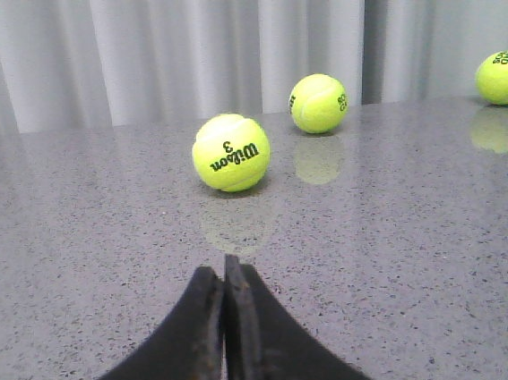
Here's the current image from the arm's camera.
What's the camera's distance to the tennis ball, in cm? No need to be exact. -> 36 cm.
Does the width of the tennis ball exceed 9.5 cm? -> nope
